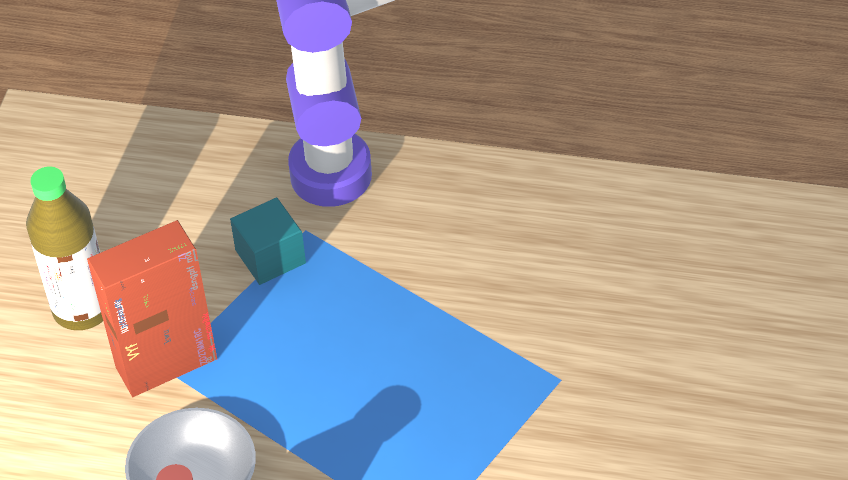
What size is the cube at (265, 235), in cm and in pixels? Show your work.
Physical size ≈ 7.0 cm
Edge pixels: (253, 208), (283, 272)
Size in pixels = sqrt((283 - 253)^2 + (272 - 208)^2) = 71 px
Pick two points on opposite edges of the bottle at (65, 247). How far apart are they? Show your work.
Physical size ≈ 5.8 cm
Edge pixels: (35, 256), (96, 239)
Size in pixels = sqrt((96 - 35)^2 + (256 - 239)^2) = 63 px
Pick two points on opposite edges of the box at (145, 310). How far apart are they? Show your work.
Physical size ≈ 9.3 cm
Edge pixels: (104, 322), (204, 295)
Size in pixels = sqrt((204 - 104)^2 + (322 - 295)^2) = 104 px
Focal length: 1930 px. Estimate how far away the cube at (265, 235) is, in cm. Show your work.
Depth = focal length * physical size / size in pixels = 1930 * 7.0 / 71 = 190.3 cm
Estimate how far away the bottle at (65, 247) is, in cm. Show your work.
Depth = focal length * physical size / size in pixels = 1930 * 5.8 / 63 = 177.7 cm
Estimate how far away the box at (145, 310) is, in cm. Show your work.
Depth = focal length * physical size / size in pixels = 1930 * 9.3 / 104 = 172.6 cm
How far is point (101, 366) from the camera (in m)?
1.847
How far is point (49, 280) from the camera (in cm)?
182.1
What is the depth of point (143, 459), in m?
1.760
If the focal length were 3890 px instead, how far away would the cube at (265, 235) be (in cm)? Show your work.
Depth = focal length * physical size / size in pixels = 3890 * 7.0 / 71 = 383.5 cm
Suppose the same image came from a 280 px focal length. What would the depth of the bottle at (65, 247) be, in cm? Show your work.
Depth = focal length * physical size / size in pixels = 280 * 5.8 / 63 = 25.8 cm
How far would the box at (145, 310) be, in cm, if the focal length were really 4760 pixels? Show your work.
Depth = focal length * physical size / size in pixels = 4760 * 9.3 / 104 = 425.7 cm
